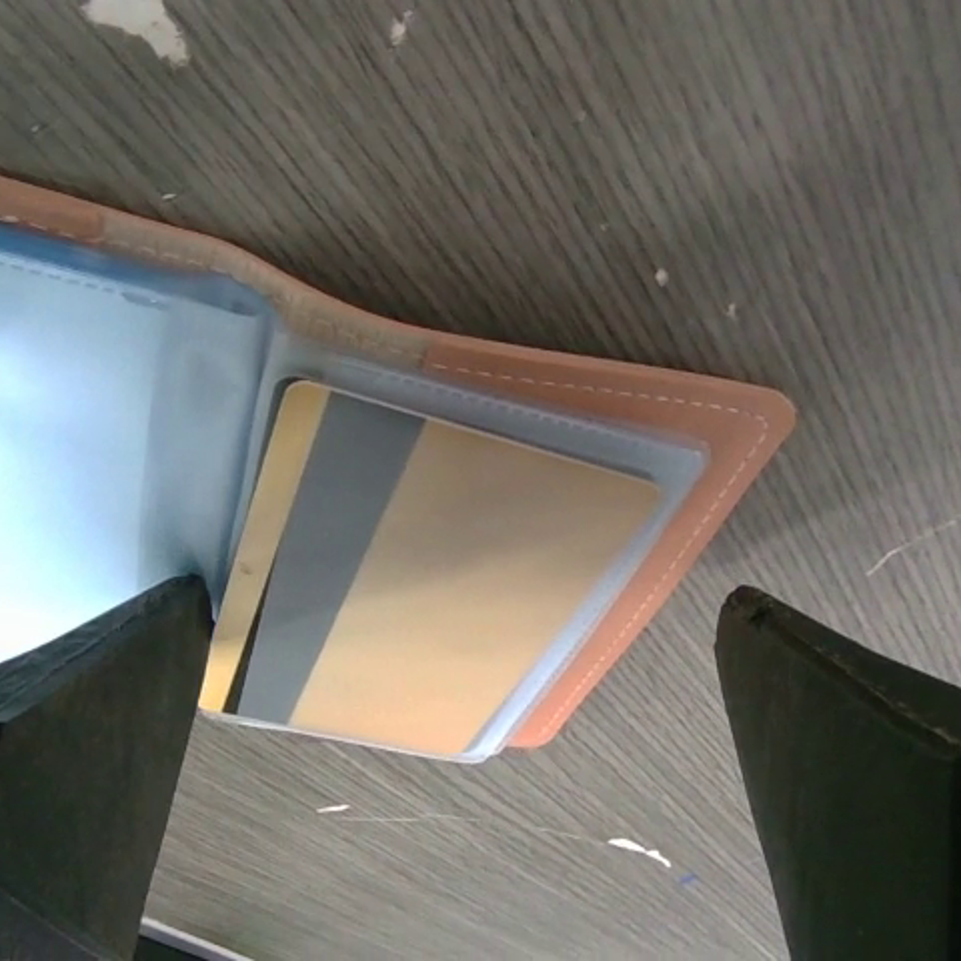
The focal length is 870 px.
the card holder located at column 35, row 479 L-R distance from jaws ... 62 mm to the left.
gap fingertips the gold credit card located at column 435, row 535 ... 23 mm.
